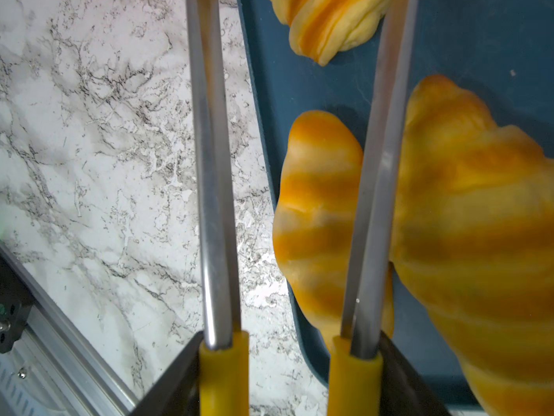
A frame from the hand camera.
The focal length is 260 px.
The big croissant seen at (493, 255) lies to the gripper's right.
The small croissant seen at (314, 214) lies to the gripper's right.
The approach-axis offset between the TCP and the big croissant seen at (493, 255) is 12mm.
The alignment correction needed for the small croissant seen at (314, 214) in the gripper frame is 11mm right and 23mm up.
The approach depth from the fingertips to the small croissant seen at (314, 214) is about 51mm.
